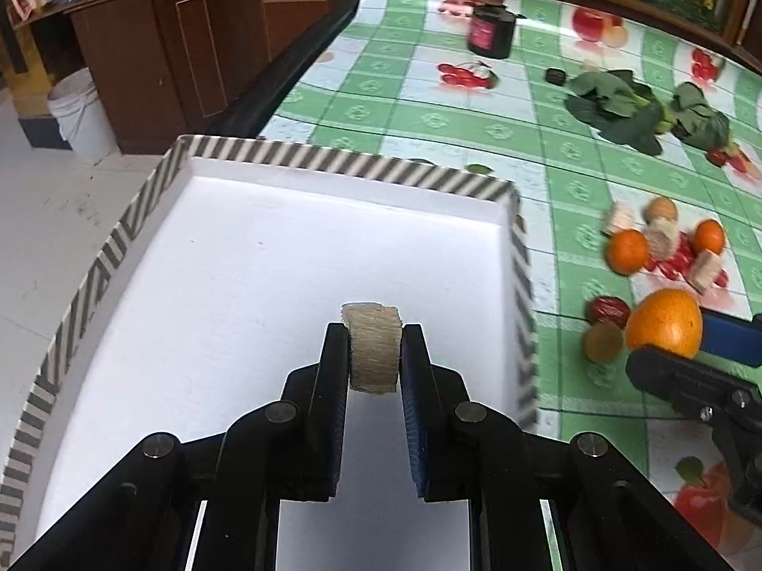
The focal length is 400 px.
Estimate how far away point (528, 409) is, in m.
0.15
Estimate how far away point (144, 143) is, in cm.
143.5
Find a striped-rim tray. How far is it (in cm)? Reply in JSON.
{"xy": [349, 169], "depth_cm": 24.9}
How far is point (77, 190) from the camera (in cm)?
135.3
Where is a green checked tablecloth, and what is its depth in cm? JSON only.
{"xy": [441, 123], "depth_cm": 33.4}
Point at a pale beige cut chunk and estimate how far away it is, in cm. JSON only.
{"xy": [372, 353], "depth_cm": 11.7}
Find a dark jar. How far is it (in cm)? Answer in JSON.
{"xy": [489, 30], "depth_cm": 40.8}
